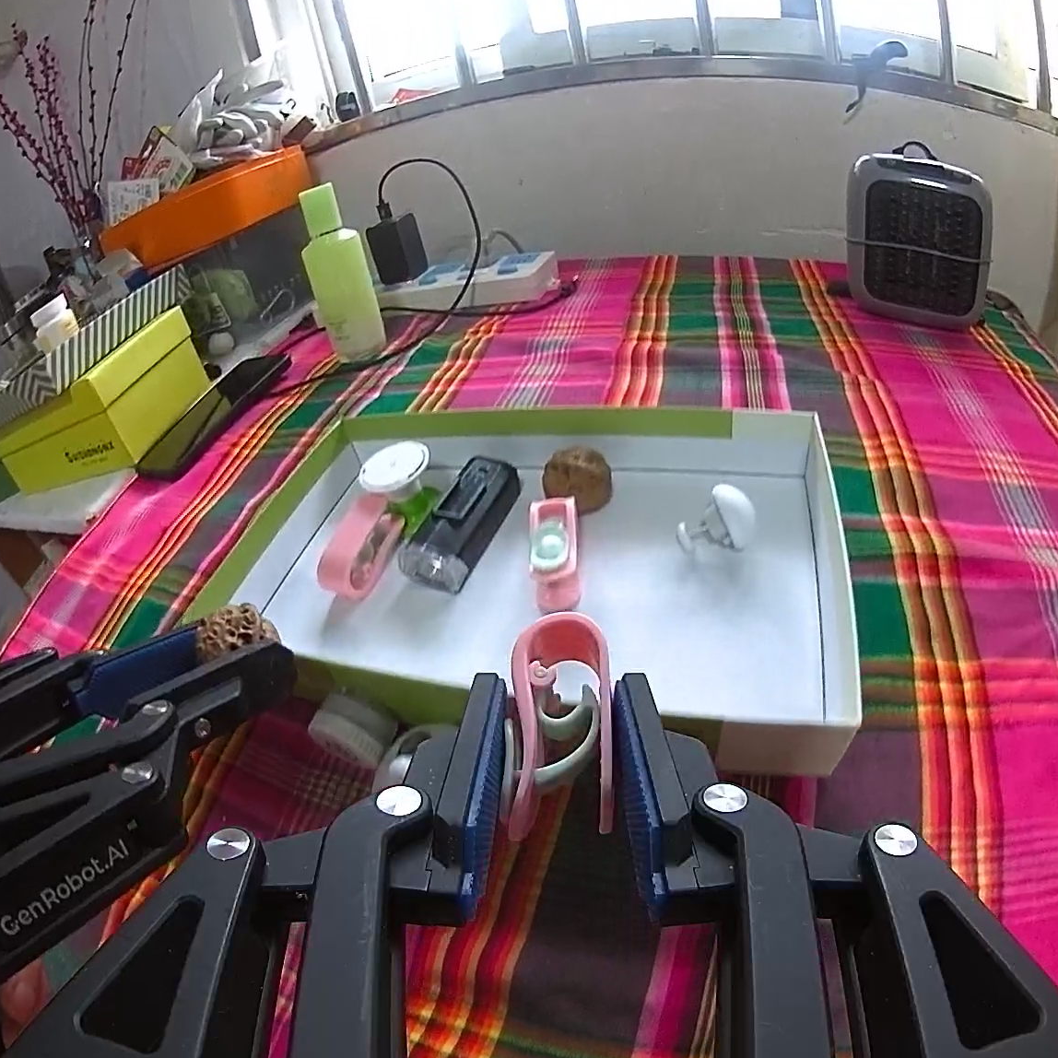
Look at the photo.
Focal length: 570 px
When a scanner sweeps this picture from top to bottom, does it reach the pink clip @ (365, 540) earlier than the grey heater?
no
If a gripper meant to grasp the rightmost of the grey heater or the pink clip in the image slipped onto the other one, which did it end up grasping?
the pink clip
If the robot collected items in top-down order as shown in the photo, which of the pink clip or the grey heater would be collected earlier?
the grey heater
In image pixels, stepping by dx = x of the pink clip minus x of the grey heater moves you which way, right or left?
left
